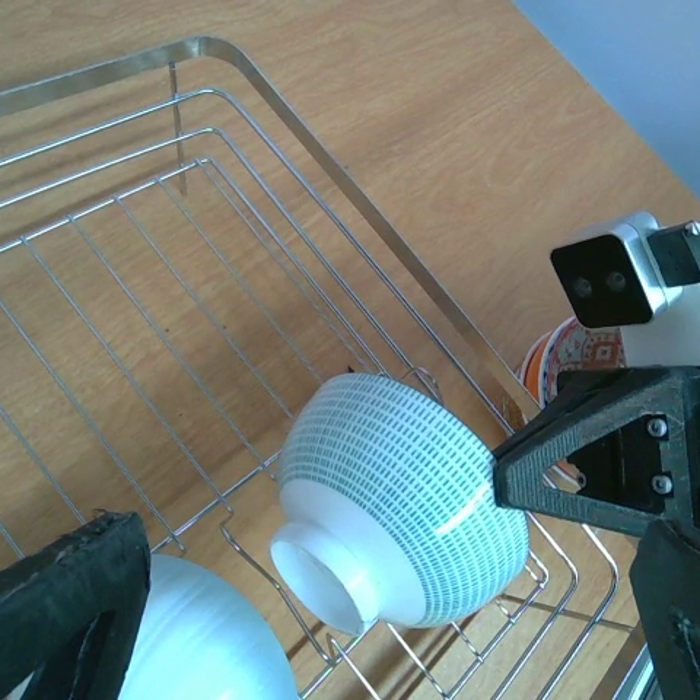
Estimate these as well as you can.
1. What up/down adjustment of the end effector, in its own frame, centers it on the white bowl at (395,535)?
Down: 6.9 cm.
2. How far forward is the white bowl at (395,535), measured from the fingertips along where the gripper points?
Roughly 7.4 cm.
